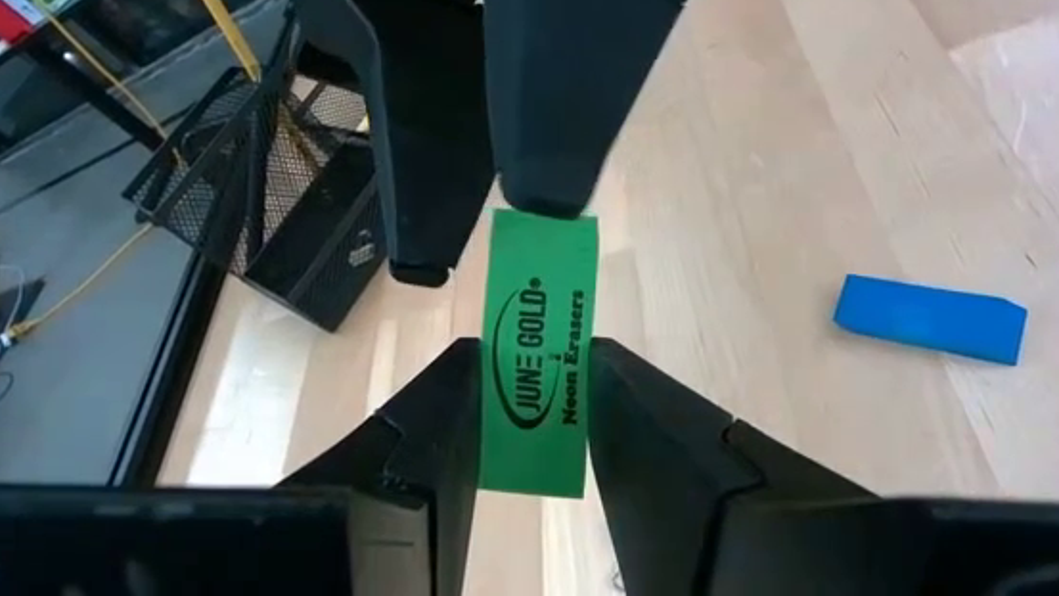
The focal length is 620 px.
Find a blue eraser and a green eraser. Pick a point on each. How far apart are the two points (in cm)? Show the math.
Blue eraser: pixel (964, 324), depth: about 19.5 cm
Green eraser: pixel (542, 250), depth: about 11.0 cm
Gap across the image: about 14.4 cm
Depth gap = 19.5 - 11.0 = 8.5 cm
Straight-line distance = sqrt(gap across the image^2 + depth gap^2) = sqrt(14.4^2 + 8.5^2) = 16.7 cm
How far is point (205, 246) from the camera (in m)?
0.361
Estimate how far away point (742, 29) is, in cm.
32.3
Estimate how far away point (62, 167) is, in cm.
360.9
